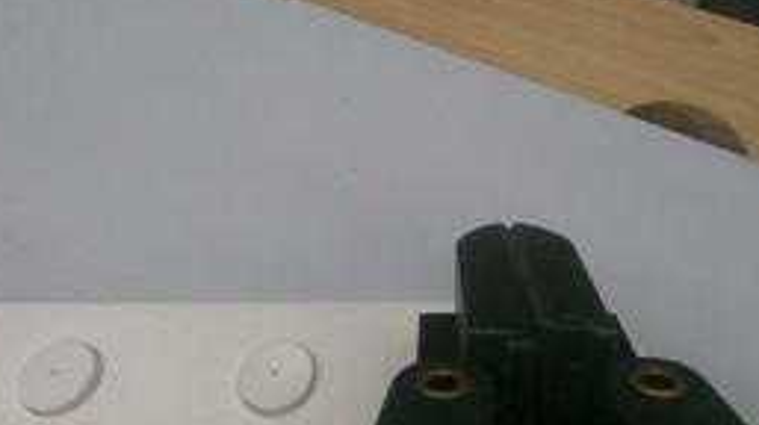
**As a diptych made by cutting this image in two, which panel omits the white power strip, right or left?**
right

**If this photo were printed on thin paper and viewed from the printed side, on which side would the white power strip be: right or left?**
left

